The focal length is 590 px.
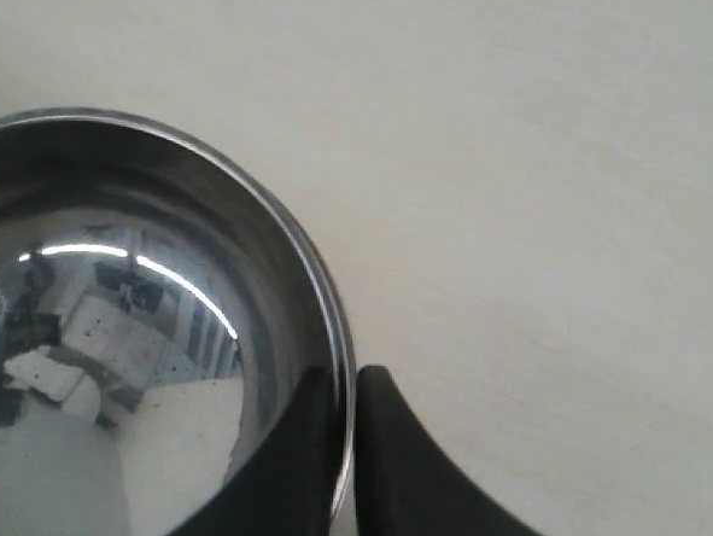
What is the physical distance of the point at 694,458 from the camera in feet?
0.63

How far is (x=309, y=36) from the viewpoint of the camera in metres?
0.23

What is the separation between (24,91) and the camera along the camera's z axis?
0.23 m

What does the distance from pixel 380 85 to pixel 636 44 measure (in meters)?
0.09

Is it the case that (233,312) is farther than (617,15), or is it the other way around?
(617,15)

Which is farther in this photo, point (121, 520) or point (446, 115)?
point (446, 115)

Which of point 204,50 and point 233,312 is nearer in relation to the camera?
point 233,312

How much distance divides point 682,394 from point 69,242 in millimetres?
191

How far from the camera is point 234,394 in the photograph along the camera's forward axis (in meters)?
0.16

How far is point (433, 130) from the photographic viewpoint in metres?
0.22

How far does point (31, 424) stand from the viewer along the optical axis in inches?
6.12

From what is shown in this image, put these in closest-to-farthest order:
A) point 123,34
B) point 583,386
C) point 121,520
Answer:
point 121,520
point 583,386
point 123,34

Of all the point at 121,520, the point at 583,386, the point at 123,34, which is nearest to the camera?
the point at 121,520

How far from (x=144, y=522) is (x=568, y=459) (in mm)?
129

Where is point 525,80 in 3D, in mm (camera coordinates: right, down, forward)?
(61, -68, 216)

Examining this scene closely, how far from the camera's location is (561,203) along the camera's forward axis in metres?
0.21

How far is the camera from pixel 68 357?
0.16 metres

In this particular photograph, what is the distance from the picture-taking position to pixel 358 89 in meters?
0.22

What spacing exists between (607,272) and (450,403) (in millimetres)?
69

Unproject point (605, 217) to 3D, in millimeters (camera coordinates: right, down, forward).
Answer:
(85, -17, 206)

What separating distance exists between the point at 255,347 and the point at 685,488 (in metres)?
0.14

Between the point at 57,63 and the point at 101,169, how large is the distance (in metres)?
0.12

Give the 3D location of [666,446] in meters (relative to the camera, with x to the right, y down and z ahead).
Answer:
(0.099, 0.057, 0.194)
